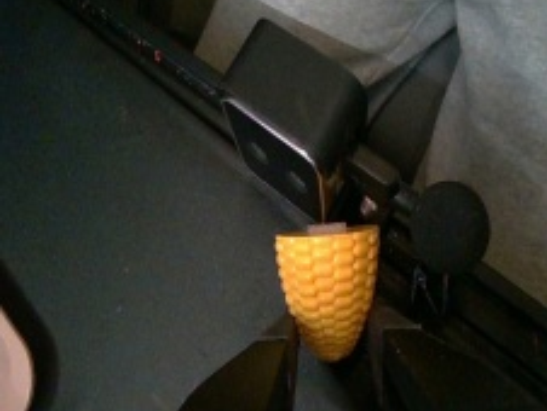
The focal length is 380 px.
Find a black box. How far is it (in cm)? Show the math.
Location: (303, 95)
Opposite edges: (225, 77), (347, 155)
Apparent size = sqrt((347 - 225)**2 + (155 - 77)**2) = 145 px
Real size ~ 4.6 cm
Depth = focal length * real size / apparent size = 380 * 4.6 / 145 = 12.1 cm
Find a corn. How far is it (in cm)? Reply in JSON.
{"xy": [323, 288], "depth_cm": 12.1}
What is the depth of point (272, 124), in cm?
12.2
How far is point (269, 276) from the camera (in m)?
0.17
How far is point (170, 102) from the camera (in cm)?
18.9
